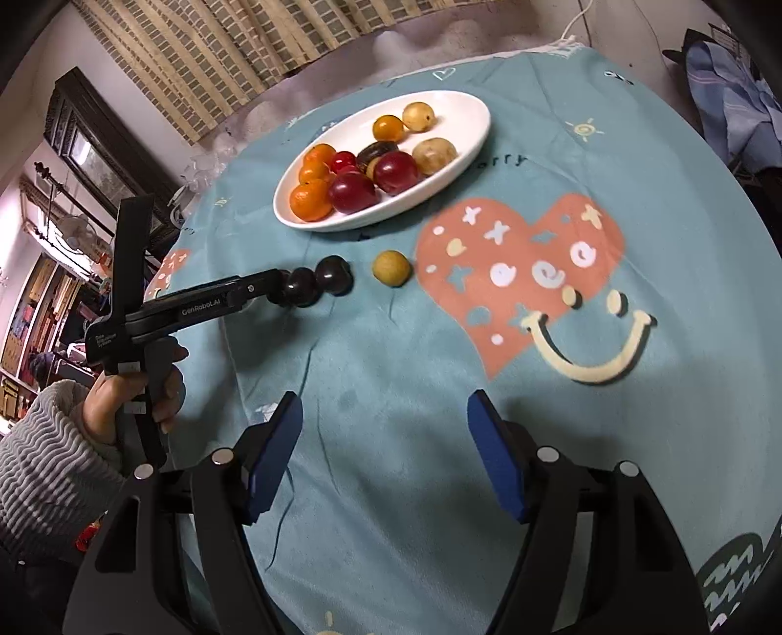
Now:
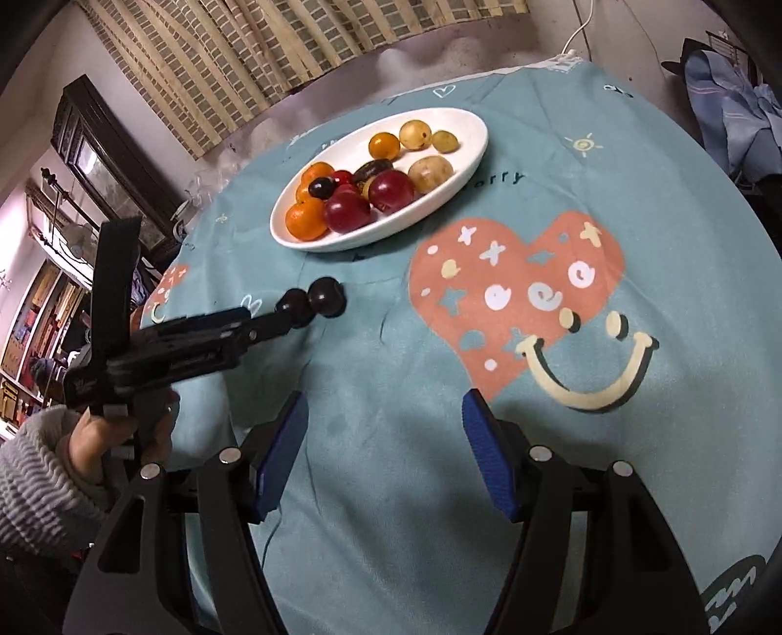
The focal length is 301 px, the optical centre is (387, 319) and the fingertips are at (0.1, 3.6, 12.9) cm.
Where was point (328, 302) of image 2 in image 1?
[335, 280]
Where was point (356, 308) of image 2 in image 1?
[364, 286]
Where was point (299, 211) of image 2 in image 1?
[303, 191]
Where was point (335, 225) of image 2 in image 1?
[340, 205]
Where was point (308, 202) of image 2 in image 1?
[312, 183]
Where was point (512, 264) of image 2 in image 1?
[516, 243]
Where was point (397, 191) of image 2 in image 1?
[401, 172]
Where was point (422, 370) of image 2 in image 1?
[430, 345]
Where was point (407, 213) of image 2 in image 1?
[412, 193]
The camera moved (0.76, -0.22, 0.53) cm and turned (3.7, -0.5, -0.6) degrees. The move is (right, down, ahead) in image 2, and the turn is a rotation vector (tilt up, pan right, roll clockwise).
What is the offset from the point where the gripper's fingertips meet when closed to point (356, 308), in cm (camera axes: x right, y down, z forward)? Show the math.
Match in image 1: (364, 286)
Lens distortion: small
Corrected for the turn = (364, 286) rotated by (-3.7, 0.5, 0.6) degrees = (367, 305)
Parallax in x = 367 − 356 = 11 px
Pixels from centre = 367 − 387 = -20 px
Depth = (focal length × move right − pixels from centre × move ahead) ÷ parallax = (301 × 0.76 − (-20) × 0.53) ÷ 11 = (228.76 − (-10.6)) ÷ 11 = 239.36 ÷ 11 = 21.8 cm
Right of the camera = (x − centre x) × depth ÷ focal length = (356 − 387) × 21.8 ÷ 301 = -2.2 cm
Down from the camera = (y − centre y) × depth ÷ focal length = (308 − 319) × 21.8 ÷ 301 = -0.8 cm
From the fingertips = (right, down, depth) − fingertips = (-2.2, -0.8, 21.8) − (0.1, 3.6, 12.9) = (-2.3, -4.4, 8.9) cm
If I closed now, would that point be between the fingertips? no
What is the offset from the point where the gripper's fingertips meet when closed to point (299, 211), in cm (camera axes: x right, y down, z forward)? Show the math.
Match in image 1: (303, 191)
Lens distortion: small
Corrected for the turn = (303, 191) rotated by (-3.7, 0.5, 0.6) degrees = (309, 213)
Parallax in x = 309 − 299 = 10 px
Pixels from centre = 309 − 387 = -78 px
Depth = (focal length × move right − pixels from centre × move ahead) ÷ parallax = (301 × 0.76 − (-78) × 0.53) ÷ 10 = (228.76 − (-41.34)) ÷ 10 = 270.1 ÷ 10 = 27.0 cm
Right of the camera ≈ -8.6 cm
Down from the camera ≈ -10.5 cm
From the fingertips = (right, down, depth) − fingertips = (-8.6, -10.5, 27.0) − (0.1, 3.6, 12.9) = (-8.7, -14.1, 14.1) cm
If I closed now, would that point be between the fingertips? no
